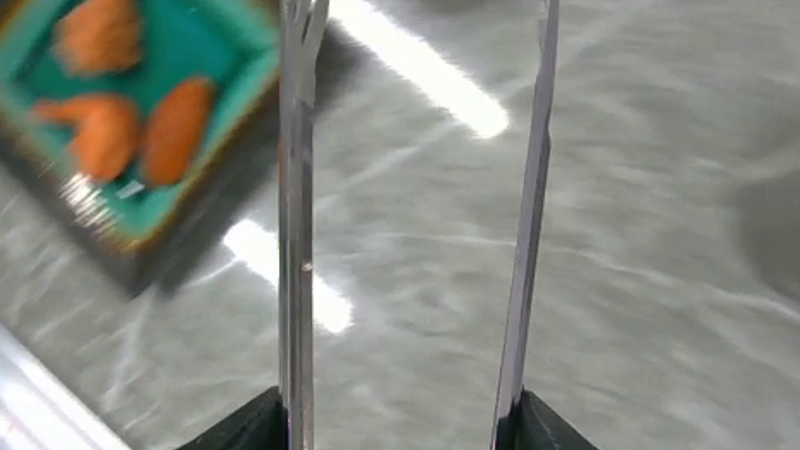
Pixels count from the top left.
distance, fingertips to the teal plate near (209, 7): 34.7 cm
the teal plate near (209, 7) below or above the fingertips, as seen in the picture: above
